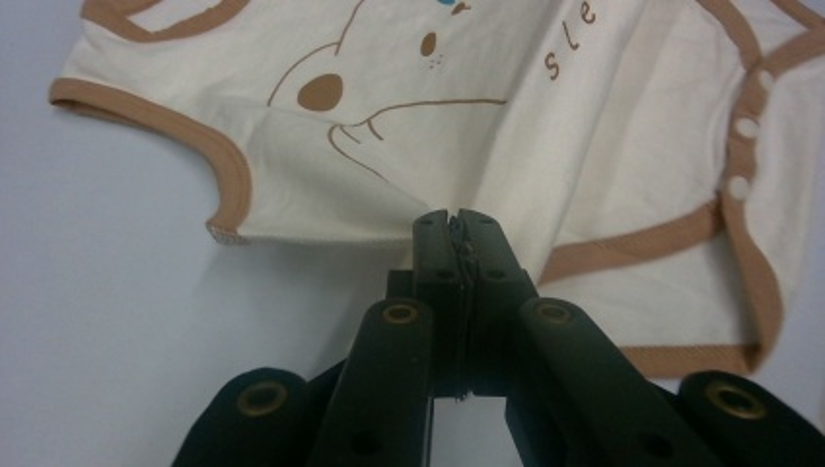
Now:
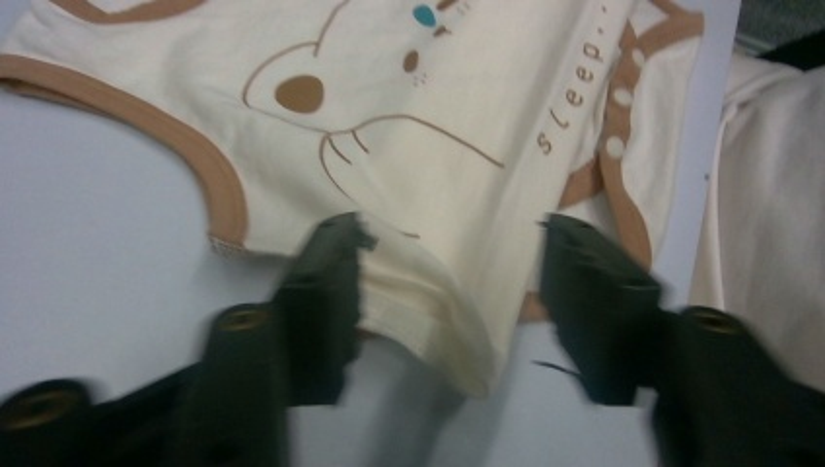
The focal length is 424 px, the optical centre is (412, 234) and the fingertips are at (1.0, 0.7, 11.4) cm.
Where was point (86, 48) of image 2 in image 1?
[131, 68]
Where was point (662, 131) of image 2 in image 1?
[794, 166]
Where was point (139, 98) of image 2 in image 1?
[174, 111]
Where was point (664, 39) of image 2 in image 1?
[797, 57]
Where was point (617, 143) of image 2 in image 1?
[741, 182]
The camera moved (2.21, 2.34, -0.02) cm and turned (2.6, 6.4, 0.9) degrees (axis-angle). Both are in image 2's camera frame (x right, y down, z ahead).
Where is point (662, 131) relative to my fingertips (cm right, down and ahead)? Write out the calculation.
Match in image 1: (794, 166)
Lens distortion: small
Corrected for the turn = (794, 166) rotated by (-2.6, -6.4, -0.9) degrees = (713, 186)
Shift in y = 186 - 131 = 55 px
Pixels from centre = 186 - 234 = -48 px
Depth = (focal length * move down - pixels from centre * move ahead) / shift = (424 * 2.34 - (-48) * (-0.02)) / 55 = (992.16 - 0.96) / 55 = 991.2 / 55 = 18.0 cm
Right of the camera = (x - centre x) * depth / focal length = (662 - 412) * 18.0 / 424 = 10.6 cm
Down from the camera = (y - centre y) * depth / focal length = (131 - 234) * 18.0 / 424 = -4.4 cm
From the fingertips = (right, down, depth) - fingertips = (10.6, -4.4, 18.0) - (1.0, 0.7, 11.4) = (9.6, -5.1, 6.6) cm
Between the fingers? no
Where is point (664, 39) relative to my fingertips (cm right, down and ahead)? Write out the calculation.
Match in image 1: (797, 57)
Lens distortion: small
Corrected for the turn = (797, 57) rotated by (-2.6, -6.4, -0.9) degrees = (711, 88)
Shift in y = 88 - 39 = 49 px
Pixels from centre = 88 - 234 = -146 px
Depth = (focal length * move down - pixels from centre * move ahead) / shift = (424 * 2.34 - (-146) * (-0.02)) / 49 = (992.16 - 2.92) / 49 = 989.24 / 49 = 20.2 cm
Right of the camera = (x - centre x) * depth / focal length = (664 - 412) * 20.2 / 424 = 12.0 cm
Down from the camera = (y - centre y) * depth / focal length = (39 - 234) * 20.2 / 424 = -9.3 cm
From the fingertips = (right, down, depth) - fingertips = (12.0, -9.3, 20.2) - (1.0, 0.7, 11.4) = (11.0, -10.0, 8.8) cm
Between the fingers? no
